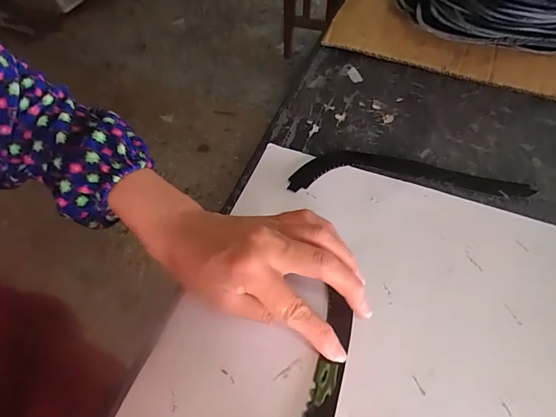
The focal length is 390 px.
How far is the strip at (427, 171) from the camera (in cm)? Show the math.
Endpoints: (288, 179), (530, 185)
Physical size ≈ 21.7 cm
Size in pixels = sqrt((530 - 288)^2 + (185 - 179)^2) = 242 px
Depth = focal length * physical size / size in pixels = 390 * 21.7 / 242 = 35.0 cm
